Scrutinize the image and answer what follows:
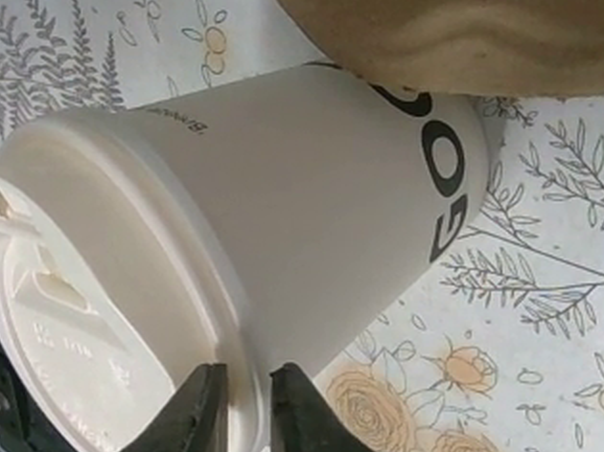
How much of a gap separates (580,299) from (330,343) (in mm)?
89

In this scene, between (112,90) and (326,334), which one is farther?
(112,90)

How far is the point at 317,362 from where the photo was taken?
175 millimetres

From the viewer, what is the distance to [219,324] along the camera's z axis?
0.143 meters

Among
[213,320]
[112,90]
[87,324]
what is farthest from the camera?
[112,90]

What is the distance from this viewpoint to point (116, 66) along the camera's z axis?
12.86 inches

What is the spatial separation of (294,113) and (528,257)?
0.090m

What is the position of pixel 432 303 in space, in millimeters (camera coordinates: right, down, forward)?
(41, 25, 267)

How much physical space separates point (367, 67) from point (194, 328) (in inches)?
2.86

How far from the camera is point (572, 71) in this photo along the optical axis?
0.153 metres

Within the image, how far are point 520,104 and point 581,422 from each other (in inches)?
3.79

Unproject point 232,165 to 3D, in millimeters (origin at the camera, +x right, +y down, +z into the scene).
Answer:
(-14, -12, 162)

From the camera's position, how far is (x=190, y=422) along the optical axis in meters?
0.105

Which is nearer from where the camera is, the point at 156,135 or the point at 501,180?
the point at 156,135

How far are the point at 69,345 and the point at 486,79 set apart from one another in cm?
10.3

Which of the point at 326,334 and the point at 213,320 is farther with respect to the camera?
the point at 326,334

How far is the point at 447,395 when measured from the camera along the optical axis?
27.8 cm

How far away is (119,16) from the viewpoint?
0.313m

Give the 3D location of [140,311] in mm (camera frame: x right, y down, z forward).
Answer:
(-28, 15, 142)

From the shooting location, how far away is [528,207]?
23.0 centimetres

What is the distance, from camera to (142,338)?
0.142 m

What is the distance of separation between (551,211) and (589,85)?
0.079m

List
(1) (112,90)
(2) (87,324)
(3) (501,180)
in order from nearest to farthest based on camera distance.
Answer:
(2) (87,324)
(3) (501,180)
(1) (112,90)
